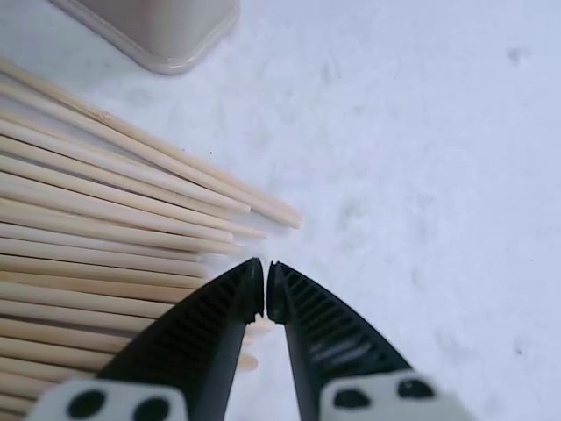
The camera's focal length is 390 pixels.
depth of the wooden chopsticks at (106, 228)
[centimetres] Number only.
16.8

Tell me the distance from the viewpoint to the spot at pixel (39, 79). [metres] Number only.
0.178

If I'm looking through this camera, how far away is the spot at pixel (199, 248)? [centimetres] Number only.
17.7

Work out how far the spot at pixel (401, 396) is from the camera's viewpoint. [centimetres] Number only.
7.4

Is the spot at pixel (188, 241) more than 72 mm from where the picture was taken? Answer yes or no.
Yes.

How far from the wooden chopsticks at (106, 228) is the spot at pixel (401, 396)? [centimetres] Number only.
13.9

